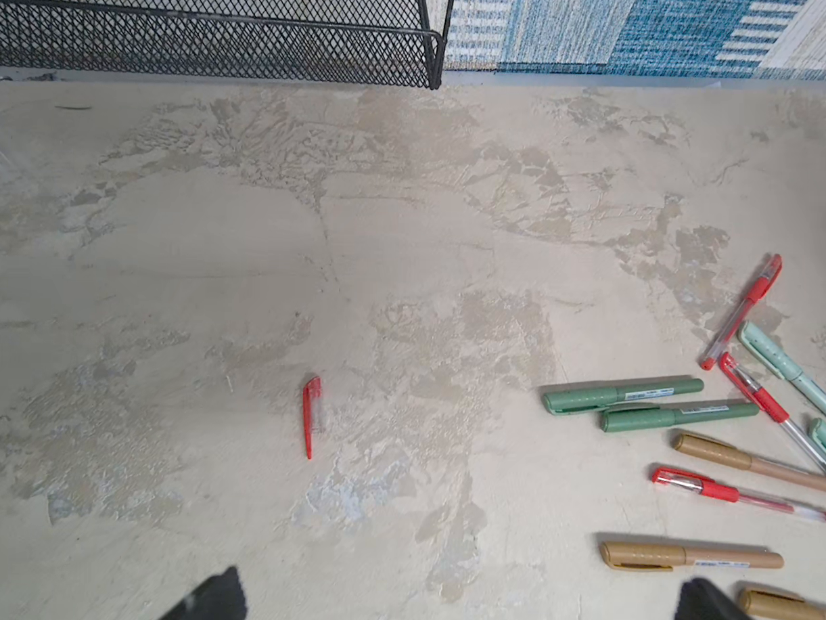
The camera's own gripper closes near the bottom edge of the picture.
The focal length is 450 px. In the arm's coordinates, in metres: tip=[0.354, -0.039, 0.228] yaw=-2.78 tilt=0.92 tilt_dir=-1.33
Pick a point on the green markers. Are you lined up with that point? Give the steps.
Green markers: pixel (622, 396)
Where the gripper would land if it went straight down: (401, 587)
Gap right in the picture ≈ 0.162 m
Gap up in the picture ≈ 0.120 m
Picture right, in the arm's axes = (cos(yaw), sin(yaw)) = (cos(-2.78), sin(-2.78)) = (-0.935, -0.354)
Picture up, in the arm's axes = (-sin(yaw), cos(yaw)) = (0.354, -0.935)
Move = gap right * picture right + gap up * picture up = 0.162 * (-0.935, -0.354) + 0.120 * (0.354, -0.935) = (-0.109, -0.170) m
Goal = tip + move = (0.354, -0.039) + (-0.109, -0.170) = (0.245, -0.209) m
Length of the move = sqrt((-0.109)^2 + (-0.170)^2) = 0.202 m
Lined up (within 0.02 m)? 0.202 >= 0.02, so no
